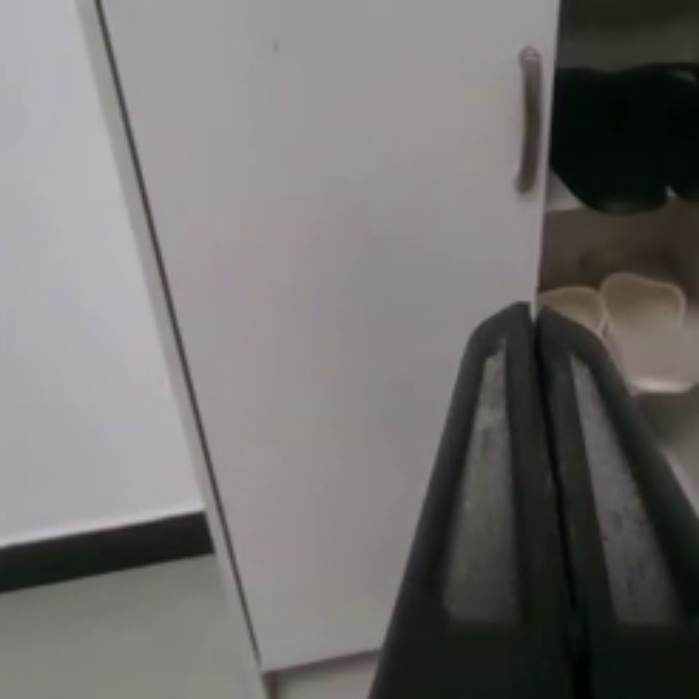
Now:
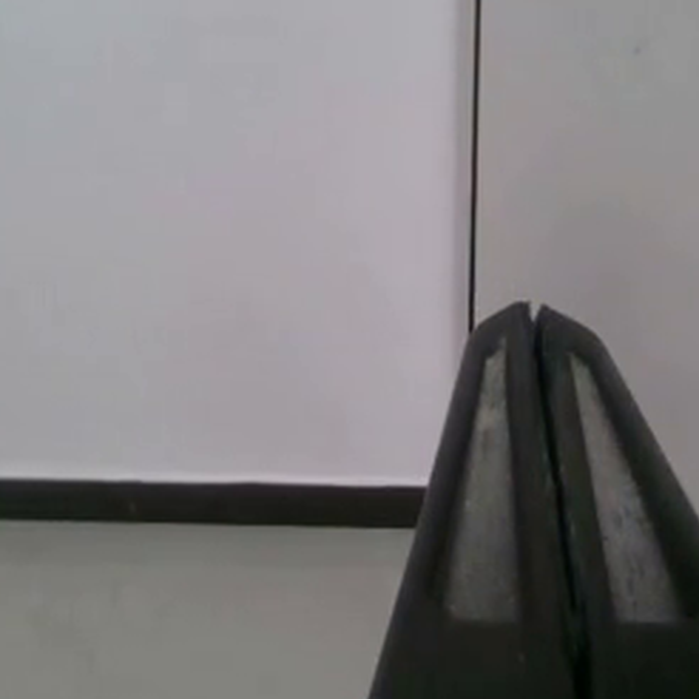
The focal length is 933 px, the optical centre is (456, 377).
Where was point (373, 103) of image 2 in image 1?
[53, 129]
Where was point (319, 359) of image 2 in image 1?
[57, 402]
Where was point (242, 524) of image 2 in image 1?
[12, 589]
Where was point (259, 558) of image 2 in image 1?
[36, 621]
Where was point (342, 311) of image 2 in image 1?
[70, 348]
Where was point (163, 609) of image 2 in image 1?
out of view
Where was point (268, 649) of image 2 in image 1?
out of view
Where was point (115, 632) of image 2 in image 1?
out of view
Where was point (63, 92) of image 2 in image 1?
out of view
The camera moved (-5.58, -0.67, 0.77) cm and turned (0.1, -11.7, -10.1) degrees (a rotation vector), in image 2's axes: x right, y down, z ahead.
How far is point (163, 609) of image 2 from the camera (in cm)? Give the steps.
In image 1: out of view, so can't triangulate
Depth ≈ 103.5 cm
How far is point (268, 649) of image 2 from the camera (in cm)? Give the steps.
In image 1: out of view, so can't triangulate
Depth ≈ 100.2 cm
